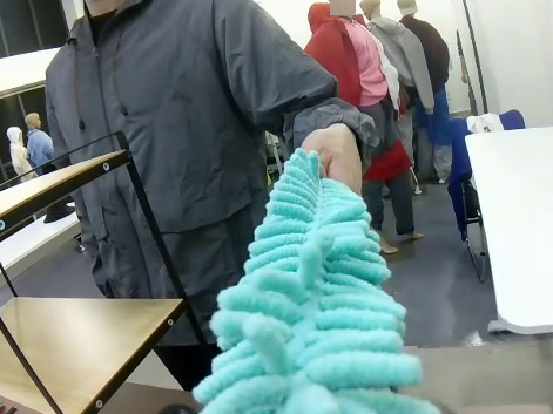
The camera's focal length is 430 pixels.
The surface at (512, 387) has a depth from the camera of 1.30 m.
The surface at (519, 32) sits 2.83 m from the camera.
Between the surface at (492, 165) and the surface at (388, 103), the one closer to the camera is the surface at (492, 165).
